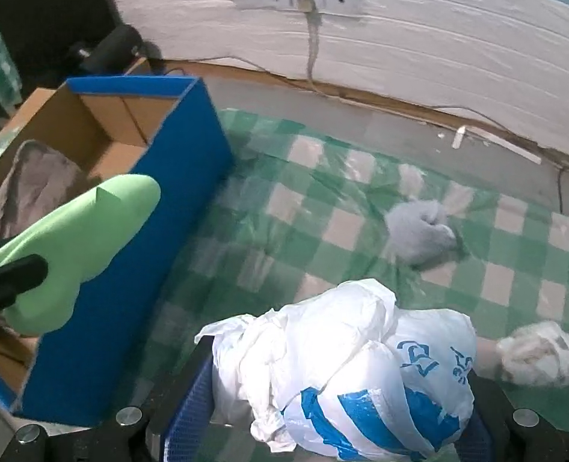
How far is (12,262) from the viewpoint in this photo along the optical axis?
0.145 m

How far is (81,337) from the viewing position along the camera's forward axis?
23.3cm

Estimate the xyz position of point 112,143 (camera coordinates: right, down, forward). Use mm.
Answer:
(-233, -118, 454)

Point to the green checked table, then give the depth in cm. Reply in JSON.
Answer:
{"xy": [553, 282], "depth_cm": 27.7}

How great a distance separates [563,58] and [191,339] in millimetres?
816

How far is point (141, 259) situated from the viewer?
0.951 feet

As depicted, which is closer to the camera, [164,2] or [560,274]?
[560,274]

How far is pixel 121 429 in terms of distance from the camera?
0.224ft

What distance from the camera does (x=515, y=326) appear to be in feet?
0.890

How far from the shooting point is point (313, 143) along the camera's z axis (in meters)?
0.366

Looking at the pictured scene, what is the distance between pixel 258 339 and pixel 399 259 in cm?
24.2

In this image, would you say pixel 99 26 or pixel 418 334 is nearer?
pixel 418 334

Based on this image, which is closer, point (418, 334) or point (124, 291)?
point (418, 334)

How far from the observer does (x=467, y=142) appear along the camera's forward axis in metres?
0.821

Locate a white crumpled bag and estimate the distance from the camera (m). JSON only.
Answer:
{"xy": [547, 354], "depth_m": 0.216}

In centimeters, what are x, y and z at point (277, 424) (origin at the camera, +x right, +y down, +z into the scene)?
(-0.3, 4.7, 8.2)

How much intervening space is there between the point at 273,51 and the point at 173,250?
78.4 centimetres

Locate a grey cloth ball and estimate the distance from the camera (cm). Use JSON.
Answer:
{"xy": [421, 234], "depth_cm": 26.8}

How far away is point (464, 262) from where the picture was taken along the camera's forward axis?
0.995ft

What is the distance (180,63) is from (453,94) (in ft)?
2.823
